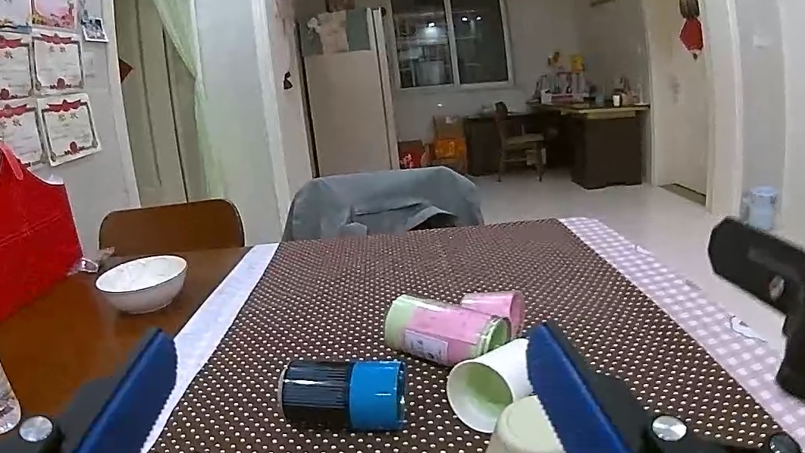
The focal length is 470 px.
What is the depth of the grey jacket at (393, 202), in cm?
124.4
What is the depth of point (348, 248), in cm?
93.4
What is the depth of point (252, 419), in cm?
43.7
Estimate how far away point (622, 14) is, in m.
3.678
